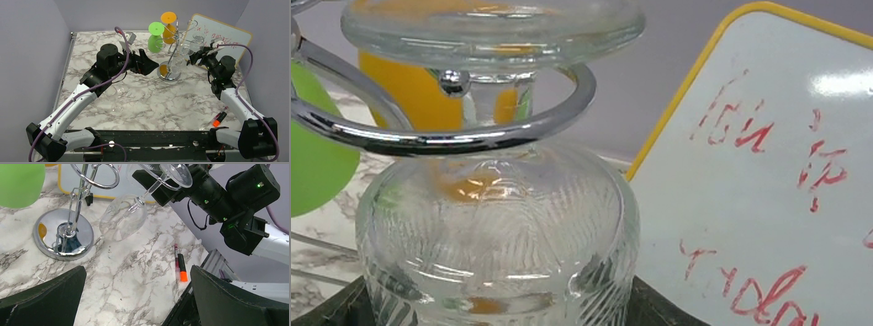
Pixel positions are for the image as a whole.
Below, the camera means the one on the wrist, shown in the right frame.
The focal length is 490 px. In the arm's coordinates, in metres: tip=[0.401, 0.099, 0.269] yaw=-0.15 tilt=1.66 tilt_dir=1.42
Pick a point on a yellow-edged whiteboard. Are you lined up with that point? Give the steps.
Yellow-edged whiteboard: pixel (788, 208)
Where the gripper would land if lowered straight down: (502, 286)
Offset right in the picture: about 0.168 m
Offset up in the picture: about 0.124 m
Picture right, in the arm's axes = (cos(yaw), sin(yaw)) = (cos(-0.15), sin(-0.15)) = (0.989, -0.149)
Picture up, in the arm's axes = (-sin(yaw), cos(yaw)) = (0.149, 0.989)
Move = offset right * picture right + offset up * picture up = 0.168 * (0.989, -0.149) + 0.124 * (0.149, 0.989) = (0.185, 0.098) m
New position = tip + move = (0.401, 0.099) + (0.185, 0.098) = (0.586, 0.197) m
Length of the move = sqrt(0.185^2 + 0.098^2) = 0.209 m
Lined up (within 0.02 m)? 0.209 >= 0.02, so no
